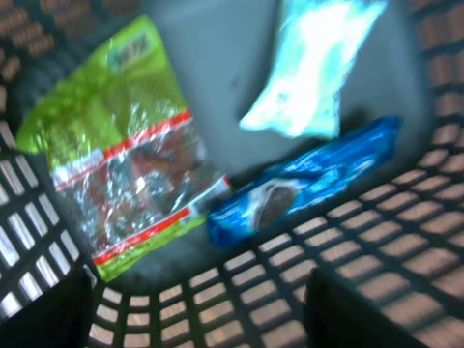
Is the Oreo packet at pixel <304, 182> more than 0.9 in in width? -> yes
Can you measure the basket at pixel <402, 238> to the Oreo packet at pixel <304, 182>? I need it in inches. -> 3.2 in
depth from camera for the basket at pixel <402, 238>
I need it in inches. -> 9.0 in
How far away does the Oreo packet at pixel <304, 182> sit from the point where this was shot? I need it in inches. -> 10.7 in
